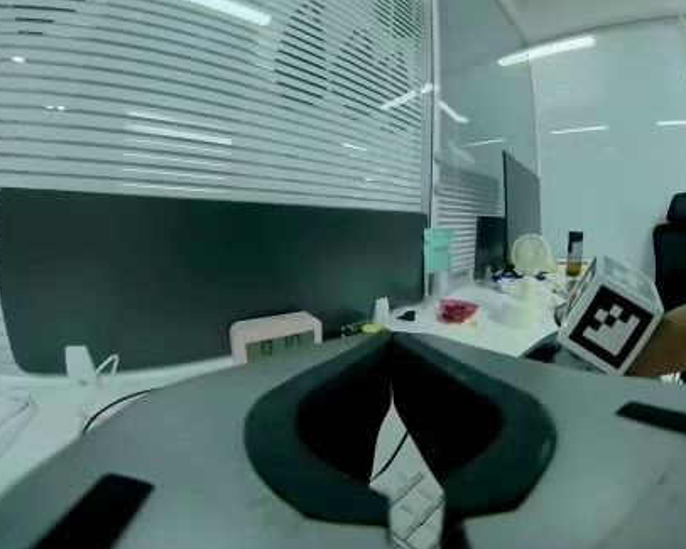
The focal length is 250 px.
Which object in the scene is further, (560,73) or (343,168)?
(560,73)

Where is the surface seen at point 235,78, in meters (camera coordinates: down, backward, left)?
(-0.324, -0.349, 0.201)

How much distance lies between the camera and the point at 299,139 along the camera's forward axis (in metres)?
0.447

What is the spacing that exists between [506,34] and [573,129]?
30.20 inches

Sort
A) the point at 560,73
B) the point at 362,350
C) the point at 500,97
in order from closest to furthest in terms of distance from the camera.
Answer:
the point at 362,350 → the point at 500,97 → the point at 560,73

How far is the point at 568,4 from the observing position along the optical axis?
2.269ft

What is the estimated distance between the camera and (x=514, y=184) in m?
0.692

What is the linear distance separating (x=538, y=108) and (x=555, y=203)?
27.09 inches

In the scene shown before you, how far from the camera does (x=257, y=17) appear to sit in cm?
32.6

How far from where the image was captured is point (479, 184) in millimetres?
843

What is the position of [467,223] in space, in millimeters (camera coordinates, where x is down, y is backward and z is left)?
(-168, -821, -438)

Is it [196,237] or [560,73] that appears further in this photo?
[560,73]

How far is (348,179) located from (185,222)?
0.338m

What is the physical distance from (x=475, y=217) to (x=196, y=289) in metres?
0.890

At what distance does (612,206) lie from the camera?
3.302ft

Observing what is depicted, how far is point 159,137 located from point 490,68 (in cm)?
130.7

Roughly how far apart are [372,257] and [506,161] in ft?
1.761

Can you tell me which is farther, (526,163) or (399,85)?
(526,163)

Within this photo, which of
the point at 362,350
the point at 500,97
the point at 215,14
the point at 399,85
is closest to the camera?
the point at 362,350

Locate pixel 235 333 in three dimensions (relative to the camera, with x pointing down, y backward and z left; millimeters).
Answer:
(87, -364, 151)

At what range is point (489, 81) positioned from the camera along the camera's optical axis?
2.623 feet

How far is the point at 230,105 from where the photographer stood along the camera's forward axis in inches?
14.17

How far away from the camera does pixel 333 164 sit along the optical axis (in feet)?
1.643
